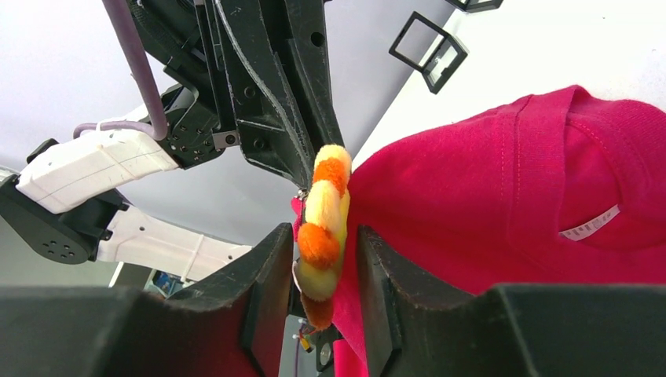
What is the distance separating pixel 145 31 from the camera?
0.245 metres

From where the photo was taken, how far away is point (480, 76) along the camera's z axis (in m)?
0.418

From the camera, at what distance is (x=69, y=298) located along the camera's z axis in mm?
33

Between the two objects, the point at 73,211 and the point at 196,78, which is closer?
the point at 196,78

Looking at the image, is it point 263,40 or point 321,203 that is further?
point 263,40

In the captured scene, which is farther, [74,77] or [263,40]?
[74,77]

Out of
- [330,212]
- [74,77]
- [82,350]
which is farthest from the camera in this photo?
[74,77]

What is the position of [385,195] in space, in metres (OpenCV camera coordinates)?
(0.025, 0.003, 0.155)

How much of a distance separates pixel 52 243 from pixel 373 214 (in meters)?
0.427

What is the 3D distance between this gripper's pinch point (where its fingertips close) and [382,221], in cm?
2.9

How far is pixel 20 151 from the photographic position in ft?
2.289

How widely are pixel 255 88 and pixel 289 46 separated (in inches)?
1.21

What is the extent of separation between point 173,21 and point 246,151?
124 mm

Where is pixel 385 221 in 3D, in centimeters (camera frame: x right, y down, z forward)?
(2.5, 1.6, 15.8)

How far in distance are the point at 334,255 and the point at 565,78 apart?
304mm

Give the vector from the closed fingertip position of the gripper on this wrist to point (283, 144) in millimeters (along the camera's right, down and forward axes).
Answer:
(-23, -41, 34)

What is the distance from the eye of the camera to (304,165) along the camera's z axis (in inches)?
6.13

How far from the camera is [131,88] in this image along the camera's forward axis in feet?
2.040

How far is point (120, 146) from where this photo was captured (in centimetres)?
32.2

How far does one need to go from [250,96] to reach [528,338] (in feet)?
0.587

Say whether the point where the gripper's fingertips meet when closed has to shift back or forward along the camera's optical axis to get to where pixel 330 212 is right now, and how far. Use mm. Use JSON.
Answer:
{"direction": "back", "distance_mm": 33}

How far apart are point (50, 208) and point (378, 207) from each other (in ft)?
1.311

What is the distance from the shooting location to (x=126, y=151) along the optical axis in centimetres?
32.7

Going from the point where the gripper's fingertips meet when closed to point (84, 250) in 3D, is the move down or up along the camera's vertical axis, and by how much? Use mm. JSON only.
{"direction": "down", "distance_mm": 58}

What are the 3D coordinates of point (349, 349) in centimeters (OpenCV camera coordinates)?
(2.5, 20.5, 43.2)

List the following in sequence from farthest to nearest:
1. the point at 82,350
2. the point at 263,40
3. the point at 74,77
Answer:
the point at 74,77 → the point at 263,40 → the point at 82,350

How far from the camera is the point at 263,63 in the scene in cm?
15.9
